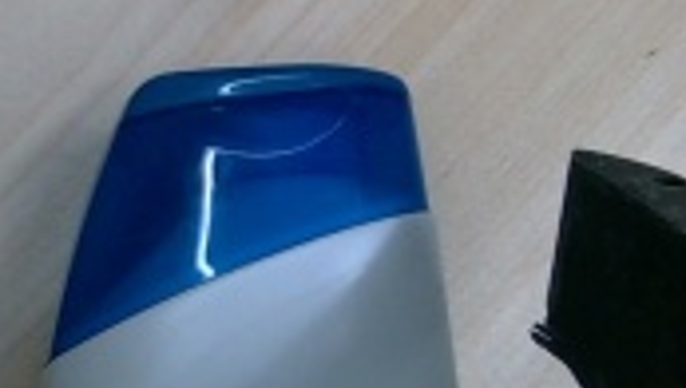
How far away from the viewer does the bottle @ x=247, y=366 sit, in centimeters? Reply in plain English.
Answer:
Looks like 10.1 cm.
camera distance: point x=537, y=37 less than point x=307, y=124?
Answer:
nope
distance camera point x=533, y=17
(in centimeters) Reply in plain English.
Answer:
Depth: 16.3 cm.
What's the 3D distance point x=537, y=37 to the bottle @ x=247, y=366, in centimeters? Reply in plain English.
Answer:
That's roughly 9.0 cm.
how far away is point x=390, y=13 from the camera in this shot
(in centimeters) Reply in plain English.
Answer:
Point x=390, y=13 sits about 15.6 cm away.
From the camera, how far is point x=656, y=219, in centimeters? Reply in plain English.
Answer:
Somewhere near 8.7 cm.
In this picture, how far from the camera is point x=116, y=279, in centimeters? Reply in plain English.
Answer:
Its depth is about 10.4 cm.
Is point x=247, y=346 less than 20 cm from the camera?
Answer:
yep
